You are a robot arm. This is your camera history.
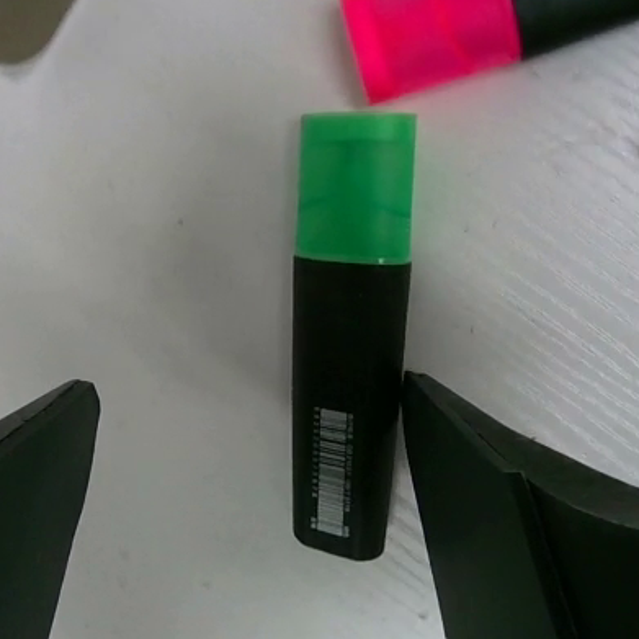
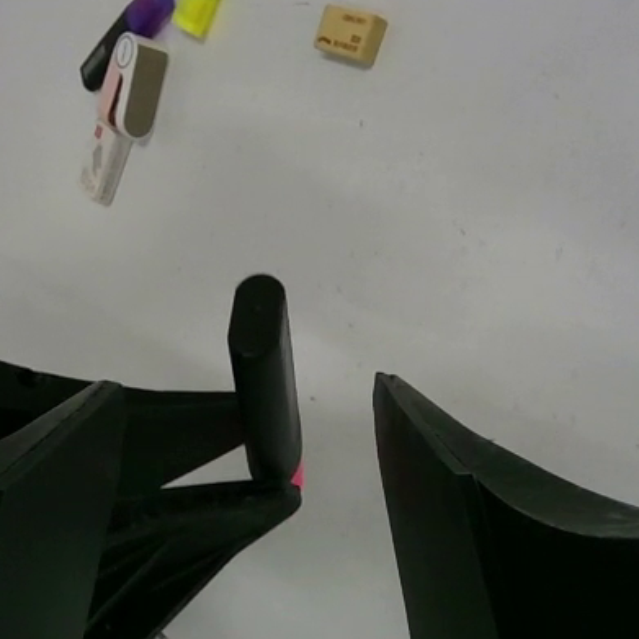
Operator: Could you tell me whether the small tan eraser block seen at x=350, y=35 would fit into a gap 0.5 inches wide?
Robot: No.
